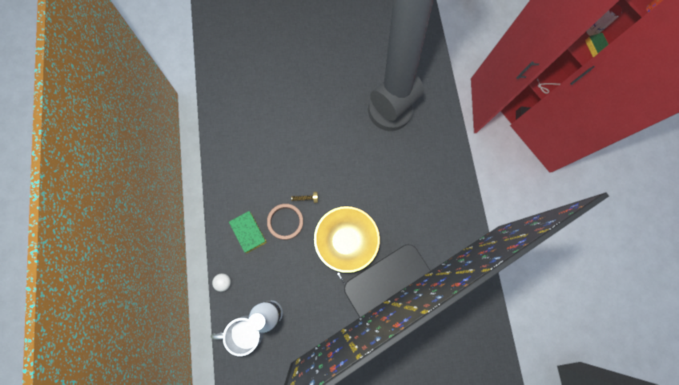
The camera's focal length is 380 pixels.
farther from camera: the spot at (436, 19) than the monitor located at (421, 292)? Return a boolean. True
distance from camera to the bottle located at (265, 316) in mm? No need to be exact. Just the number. 766
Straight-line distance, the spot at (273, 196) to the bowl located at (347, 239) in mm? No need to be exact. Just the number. 227
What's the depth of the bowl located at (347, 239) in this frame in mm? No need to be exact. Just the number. 1011
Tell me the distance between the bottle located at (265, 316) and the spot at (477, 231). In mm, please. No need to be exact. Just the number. 607
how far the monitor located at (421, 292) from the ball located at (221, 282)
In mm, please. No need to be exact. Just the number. 487
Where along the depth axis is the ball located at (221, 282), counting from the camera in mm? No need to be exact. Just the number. 930
